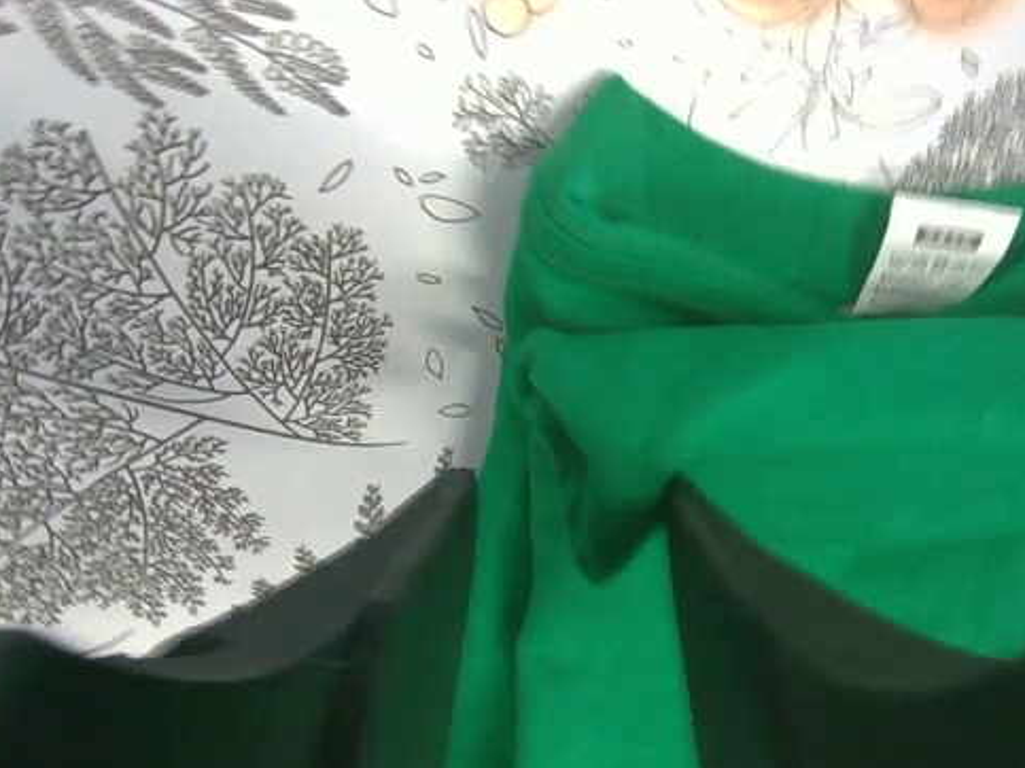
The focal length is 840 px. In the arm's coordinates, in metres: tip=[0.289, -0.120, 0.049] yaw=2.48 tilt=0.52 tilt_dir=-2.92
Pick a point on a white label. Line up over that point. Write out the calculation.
White label: pixel (943, 247)
Where the gripper would land: (543, 460)
Error right in the image ≈ 0.093 m
Error up in the image ≈ 0.030 m
Image right, in the arm's axes = (cos(yaw), sin(yaw)) = (cos(2.48), sin(2.48)) = (-0.789, 0.614)
Image up, in the arm's axes = (-sin(yaw), cos(yaw)) = (-0.614, -0.789)
Move = error right * image right + error up * image up = 0.093 * (-0.789, 0.614) + 0.030 * (-0.614, -0.789) = (-0.092, 0.033) m
New position = tip + move = (0.289, -0.120) + (-0.092, 0.033) = (0.197, -0.087) m
Length of the move = sqrt((-0.092)^2 + 0.033^2) = 0.098 m
Already lined up (within 0.02 m)? 0.098 >= 0.02, so no
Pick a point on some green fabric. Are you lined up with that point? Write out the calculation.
Green fabric: pixel (1019, 465)
Where the gripper would land: (543, 460)
Error right in the image ≈ 0.090 m
Error up in the image ≈ -0.003 m
Image right, in the arm's axes = (cos(yaw), sin(yaw)) = (cos(2.48), sin(2.48)) = (-0.789, 0.614)
Image up, in the arm's axes = (-sin(yaw), cos(yaw)) = (-0.614, -0.789)
Move = error right * image right + error up * image up = 0.090 * (-0.789, 0.614) + (-0.003) * (-0.614, -0.789) = (-0.069, 0.058) m
New position = tip + move = (0.289, -0.120) + (-0.069, 0.058) = (0.220, -0.062) m
Length of the move = sqrt((-0.069)^2 + 0.058^2) = 0.090 m
Lined up (within 0.02 m)? 0.090 >= 0.02, so no
